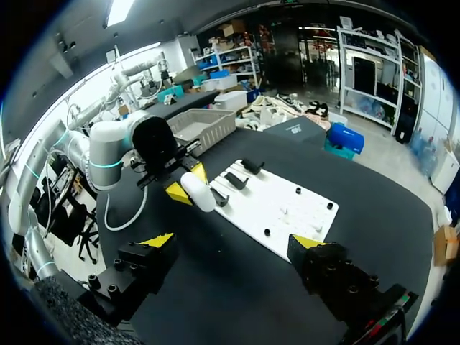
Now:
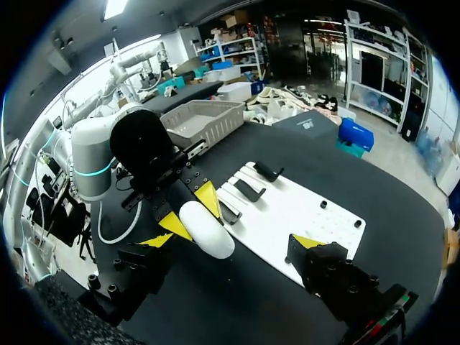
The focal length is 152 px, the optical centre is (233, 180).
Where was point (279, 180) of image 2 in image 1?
[262, 173]
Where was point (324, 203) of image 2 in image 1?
[298, 189]
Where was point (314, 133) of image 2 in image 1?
[301, 137]
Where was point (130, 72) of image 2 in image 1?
[132, 80]
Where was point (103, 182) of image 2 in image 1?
[114, 176]
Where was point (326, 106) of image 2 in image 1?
[317, 112]
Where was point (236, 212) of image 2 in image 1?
[225, 196]
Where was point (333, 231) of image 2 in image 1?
[308, 212]
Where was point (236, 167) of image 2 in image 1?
[227, 164]
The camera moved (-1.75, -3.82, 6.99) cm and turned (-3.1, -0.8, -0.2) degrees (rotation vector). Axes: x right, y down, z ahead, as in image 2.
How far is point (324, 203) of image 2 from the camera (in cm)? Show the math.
Match in image 1: (298, 189)
Lens distortion: too large to triangulate
Depth ≈ 23.9 cm
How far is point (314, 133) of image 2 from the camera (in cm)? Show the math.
Match in image 1: (301, 137)
Lens distortion: too large to triangulate
Depth ≈ 61.5 cm
